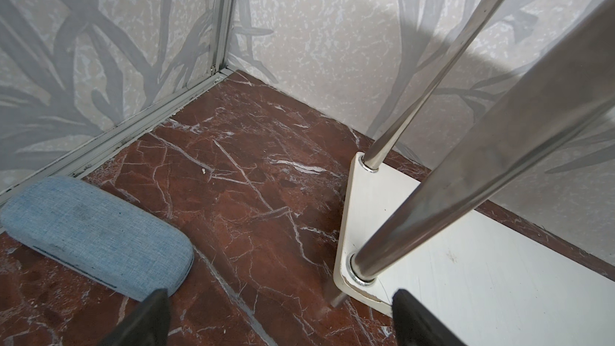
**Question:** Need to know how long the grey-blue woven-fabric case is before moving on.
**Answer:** 6.2 in.

